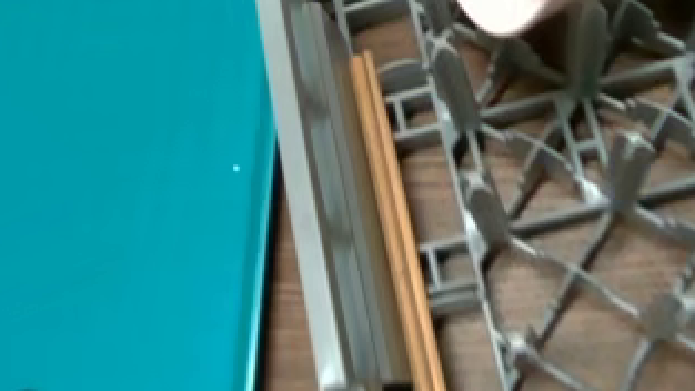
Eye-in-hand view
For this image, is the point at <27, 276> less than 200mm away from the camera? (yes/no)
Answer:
No.
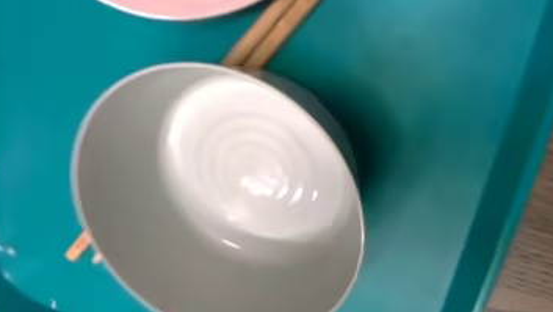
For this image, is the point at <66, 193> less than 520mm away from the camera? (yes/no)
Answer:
Yes.
